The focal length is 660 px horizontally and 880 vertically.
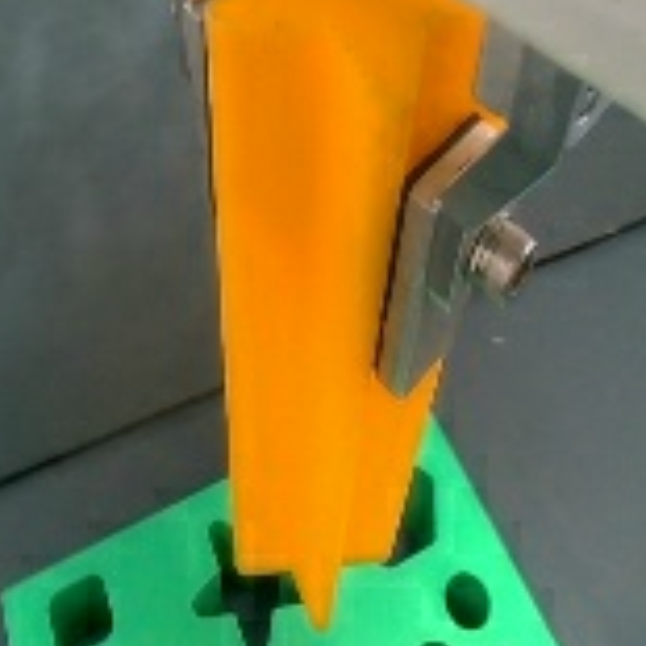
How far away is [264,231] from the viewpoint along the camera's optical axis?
145 mm

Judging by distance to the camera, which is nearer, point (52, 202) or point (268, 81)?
point (268, 81)

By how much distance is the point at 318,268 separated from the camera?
0.14 metres

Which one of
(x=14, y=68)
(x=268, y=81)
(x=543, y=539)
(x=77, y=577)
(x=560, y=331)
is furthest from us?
(x=560, y=331)

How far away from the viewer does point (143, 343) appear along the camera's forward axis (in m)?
0.39

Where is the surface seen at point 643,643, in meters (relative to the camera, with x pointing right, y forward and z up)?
(0.175, 0.358, -0.132)

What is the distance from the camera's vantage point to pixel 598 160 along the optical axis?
50.2cm

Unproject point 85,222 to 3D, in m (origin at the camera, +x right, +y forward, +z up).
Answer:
(-0.137, 0.372, 0.043)

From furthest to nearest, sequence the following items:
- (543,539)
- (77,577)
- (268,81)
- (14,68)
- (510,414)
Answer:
(510,414)
(543,539)
(14,68)
(77,577)
(268,81)

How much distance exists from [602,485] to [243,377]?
1.028 feet

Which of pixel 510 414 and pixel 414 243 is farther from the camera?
pixel 510 414

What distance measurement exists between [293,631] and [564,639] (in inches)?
6.26

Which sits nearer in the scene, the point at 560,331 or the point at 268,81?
the point at 268,81

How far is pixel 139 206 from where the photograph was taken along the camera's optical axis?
38.3 cm

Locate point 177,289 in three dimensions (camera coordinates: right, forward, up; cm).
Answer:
(-8.9, 39.6, 1.5)

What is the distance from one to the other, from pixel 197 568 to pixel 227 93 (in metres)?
0.22

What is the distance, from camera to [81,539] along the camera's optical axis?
35.6 cm

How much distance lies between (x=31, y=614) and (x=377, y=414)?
20.4 centimetres

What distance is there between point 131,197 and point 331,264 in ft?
0.88

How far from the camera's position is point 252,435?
0.18m

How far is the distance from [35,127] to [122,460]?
0.15 m

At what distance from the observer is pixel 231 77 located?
125 mm

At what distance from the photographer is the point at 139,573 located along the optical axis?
29.9cm
